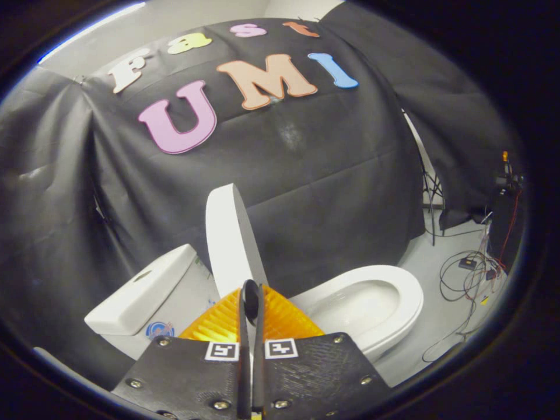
Depth of the tank at x=139, y=294 from the viewer, in inches?
7.5
Determine the distance from the tank at x=139, y=294 to pixel x=314, y=123. (Unit: inches)
34.2
What's the depth to pixel x=163, y=308, in inches?
8.5
